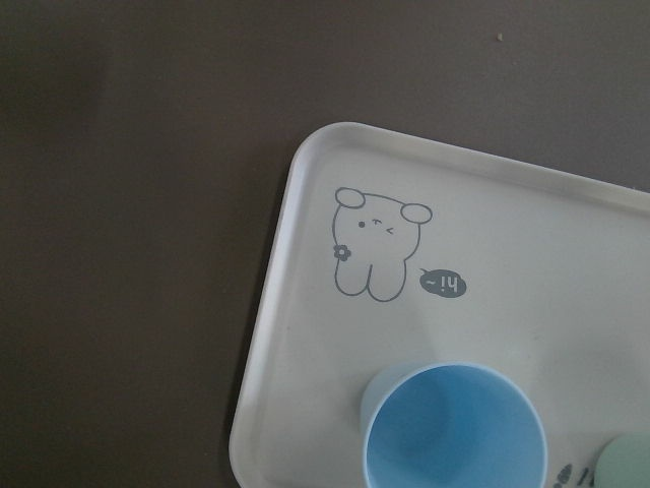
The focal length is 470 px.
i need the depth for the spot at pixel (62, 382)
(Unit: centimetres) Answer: About 26.3 centimetres
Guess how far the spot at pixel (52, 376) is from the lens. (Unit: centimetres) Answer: About 26.3 centimetres
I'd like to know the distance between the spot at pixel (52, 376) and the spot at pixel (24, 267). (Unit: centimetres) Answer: About 6.4 centimetres
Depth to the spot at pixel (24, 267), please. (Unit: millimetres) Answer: About 269 millimetres
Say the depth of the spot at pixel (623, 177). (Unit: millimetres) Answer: About 301 millimetres
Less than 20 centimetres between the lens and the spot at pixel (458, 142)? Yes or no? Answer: No
